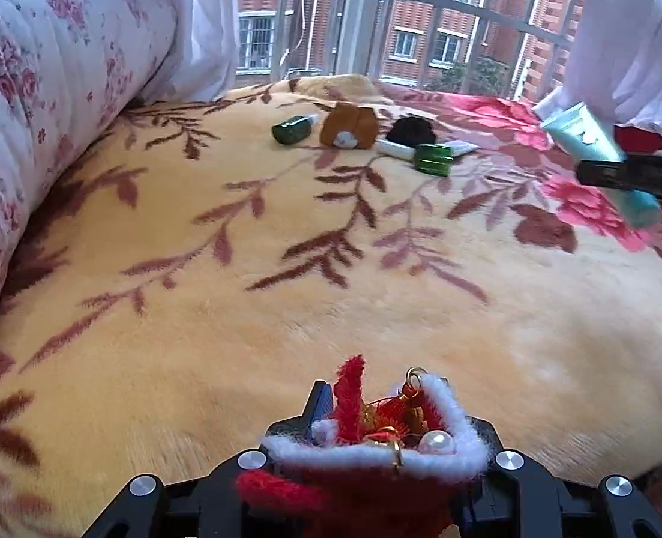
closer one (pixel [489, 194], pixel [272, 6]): Pixel [489, 194]
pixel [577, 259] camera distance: 33.0 cm
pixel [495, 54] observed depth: 70.2 cm
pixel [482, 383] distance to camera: 18.2 cm
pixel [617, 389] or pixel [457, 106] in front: Pixel [617, 389]
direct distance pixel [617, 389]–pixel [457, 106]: 61.9 cm
